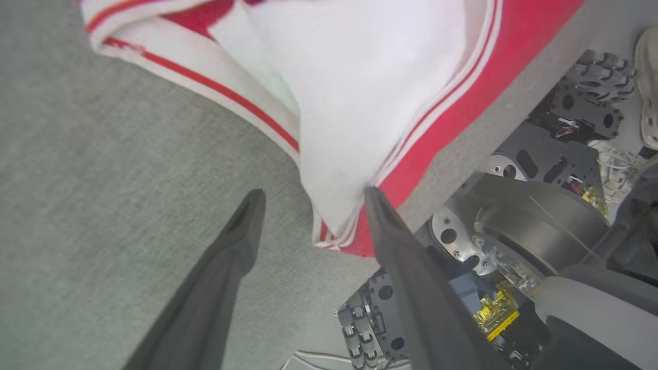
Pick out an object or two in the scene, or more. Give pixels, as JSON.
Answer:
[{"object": "shoe", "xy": [649, 87]}]

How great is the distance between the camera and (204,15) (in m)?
0.104

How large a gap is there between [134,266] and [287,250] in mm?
78

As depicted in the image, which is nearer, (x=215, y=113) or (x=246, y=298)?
(x=215, y=113)

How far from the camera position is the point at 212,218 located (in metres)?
0.130

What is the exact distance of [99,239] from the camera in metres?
0.120

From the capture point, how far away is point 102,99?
10.7 cm

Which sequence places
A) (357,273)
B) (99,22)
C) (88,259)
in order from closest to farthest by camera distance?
1. (99,22)
2. (88,259)
3. (357,273)

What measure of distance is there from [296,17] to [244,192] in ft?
0.284

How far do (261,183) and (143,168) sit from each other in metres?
0.055

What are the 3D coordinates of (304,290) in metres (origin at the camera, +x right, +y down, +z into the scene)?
(-0.015, 0.070, 0.156)

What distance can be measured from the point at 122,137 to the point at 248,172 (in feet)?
0.189

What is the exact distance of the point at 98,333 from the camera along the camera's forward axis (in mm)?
131

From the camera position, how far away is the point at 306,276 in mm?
153

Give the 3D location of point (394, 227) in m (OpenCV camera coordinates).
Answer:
(0.022, 0.017, 0.084)

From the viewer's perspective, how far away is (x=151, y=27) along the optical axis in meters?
0.103

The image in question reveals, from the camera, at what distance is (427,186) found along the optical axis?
0.164 meters

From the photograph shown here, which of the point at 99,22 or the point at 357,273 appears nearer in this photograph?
the point at 99,22
